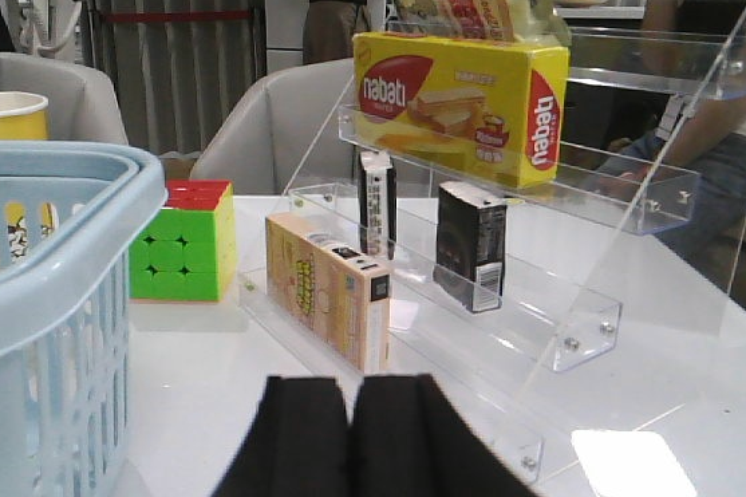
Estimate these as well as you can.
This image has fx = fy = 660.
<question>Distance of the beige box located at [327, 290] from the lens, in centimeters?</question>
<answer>The range from the camera to the beige box located at [327, 290] is 50.2 centimeters.</answer>
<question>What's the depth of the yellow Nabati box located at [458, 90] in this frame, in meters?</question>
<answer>The range from the camera to the yellow Nabati box located at [458, 90] is 0.467 meters.</answer>
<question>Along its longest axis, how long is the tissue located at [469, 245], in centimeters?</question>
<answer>Along its longest axis, the tissue located at [469, 245] measures 7.8 centimeters.</answer>
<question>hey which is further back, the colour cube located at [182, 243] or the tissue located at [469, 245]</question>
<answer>Between the colour cube located at [182, 243] and the tissue located at [469, 245], the greater distance from the camera belongs to the colour cube.</answer>
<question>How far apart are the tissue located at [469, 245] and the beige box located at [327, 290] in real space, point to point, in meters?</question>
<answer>The 3D distance between the tissue located at [469, 245] and the beige box located at [327, 290] comes to 0.132 meters.</answer>
